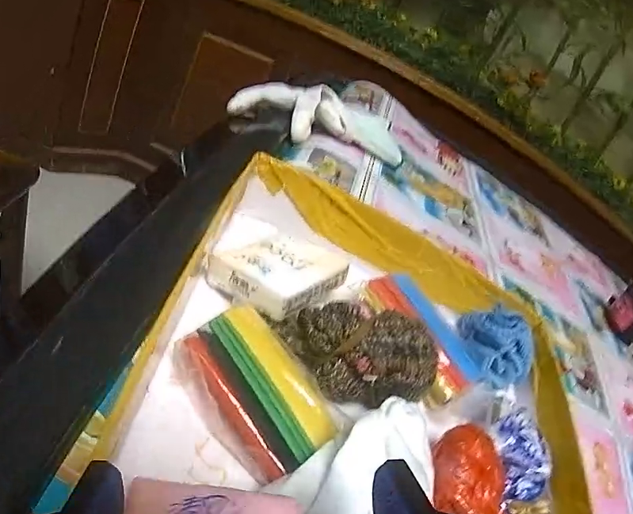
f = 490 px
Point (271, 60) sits 131.5 centimeters from the camera.
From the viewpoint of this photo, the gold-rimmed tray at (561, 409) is 26.2 centimeters away.
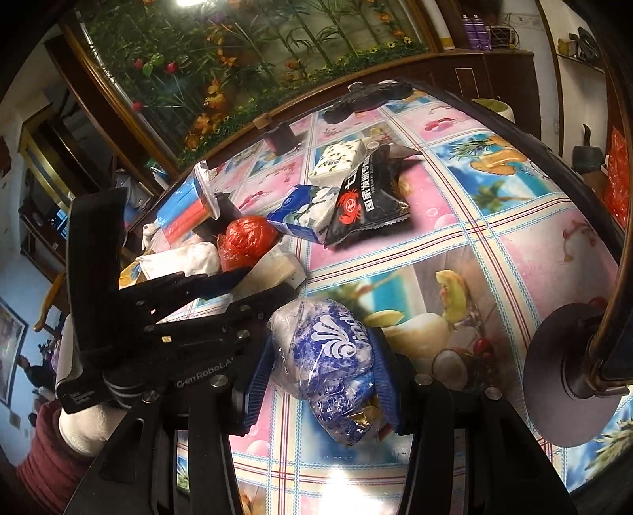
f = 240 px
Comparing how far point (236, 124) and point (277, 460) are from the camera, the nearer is point (277, 460).
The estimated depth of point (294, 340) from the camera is 10.9 centimeters.
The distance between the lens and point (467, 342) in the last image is 11.2 centimeters.
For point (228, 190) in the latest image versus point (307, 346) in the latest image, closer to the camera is point (307, 346) in the latest image.
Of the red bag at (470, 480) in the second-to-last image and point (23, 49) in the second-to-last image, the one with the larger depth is point (23, 49) in the second-to-last image.
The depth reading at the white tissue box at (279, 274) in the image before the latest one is 22.7 centimeters.
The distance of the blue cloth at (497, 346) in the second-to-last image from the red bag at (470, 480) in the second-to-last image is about 12.0 centimeters.
